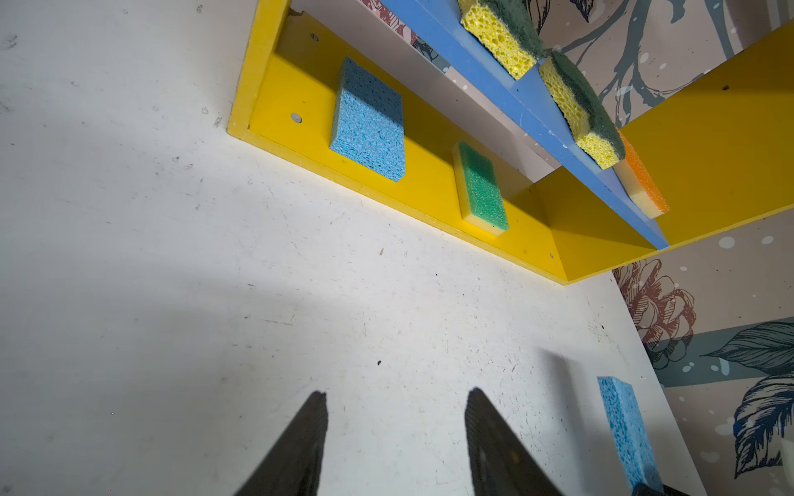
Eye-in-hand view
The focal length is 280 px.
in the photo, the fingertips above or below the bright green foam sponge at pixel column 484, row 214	Below.
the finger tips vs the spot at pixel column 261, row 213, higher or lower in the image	Lower.
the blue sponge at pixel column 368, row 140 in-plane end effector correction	1 inch left and 2 inches up.
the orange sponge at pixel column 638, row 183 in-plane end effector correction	11 inches right and 0 inches up.
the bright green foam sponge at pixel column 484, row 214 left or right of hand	Right.
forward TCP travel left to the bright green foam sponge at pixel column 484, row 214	10 inches.
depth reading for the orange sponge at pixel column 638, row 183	12 inches.
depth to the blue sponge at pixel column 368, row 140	10 inches.
